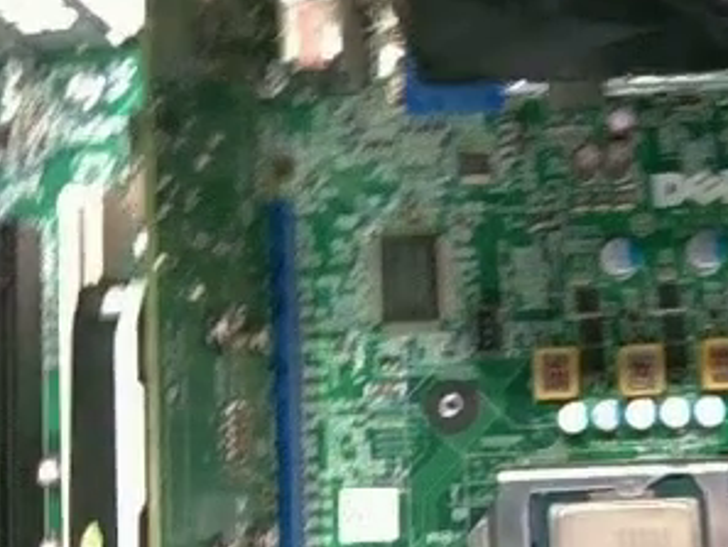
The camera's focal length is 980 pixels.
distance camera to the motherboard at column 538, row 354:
209 mm
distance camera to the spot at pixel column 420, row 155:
227 mm
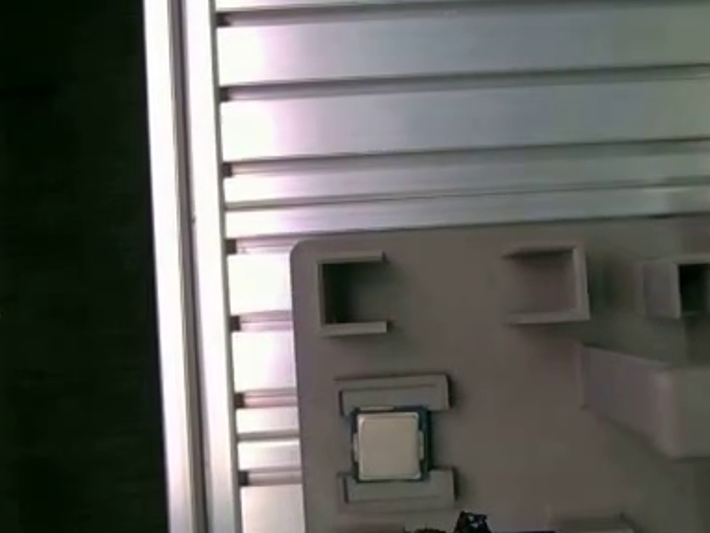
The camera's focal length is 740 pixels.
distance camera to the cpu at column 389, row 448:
359 mm
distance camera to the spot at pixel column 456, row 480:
370 mm
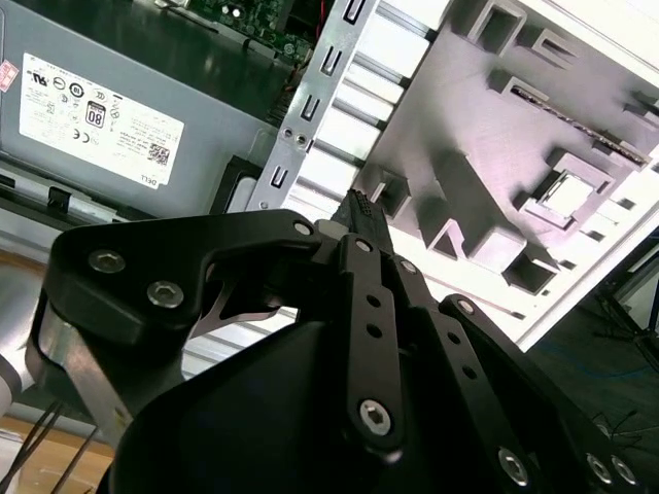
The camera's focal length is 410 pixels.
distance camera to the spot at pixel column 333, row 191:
394 mm
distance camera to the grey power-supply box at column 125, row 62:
189 mm
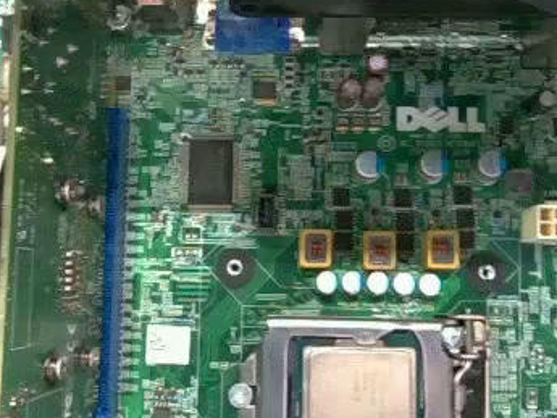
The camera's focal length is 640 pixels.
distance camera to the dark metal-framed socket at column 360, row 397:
179 mm
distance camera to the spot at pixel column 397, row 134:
195 mm
